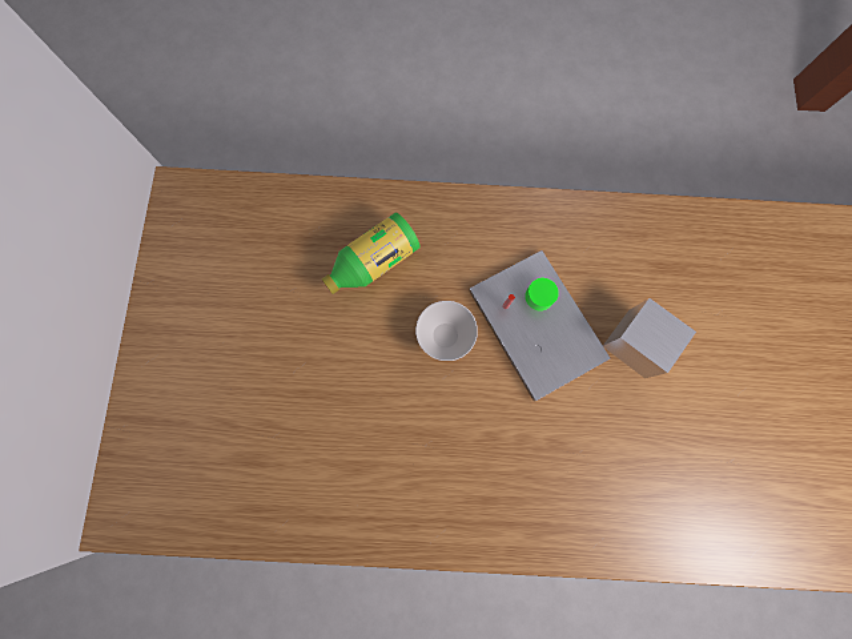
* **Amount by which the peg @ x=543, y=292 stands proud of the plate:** 2.7 centimetres
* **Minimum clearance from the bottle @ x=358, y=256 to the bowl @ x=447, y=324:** 8.9 centimetres
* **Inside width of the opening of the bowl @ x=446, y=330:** 9.2 centimetres
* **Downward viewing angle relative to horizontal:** 77 degrees
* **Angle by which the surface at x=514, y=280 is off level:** 0 degrees
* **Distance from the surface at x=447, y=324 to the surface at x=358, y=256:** 17.9 centimetres
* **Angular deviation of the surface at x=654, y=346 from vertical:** 90 degrees
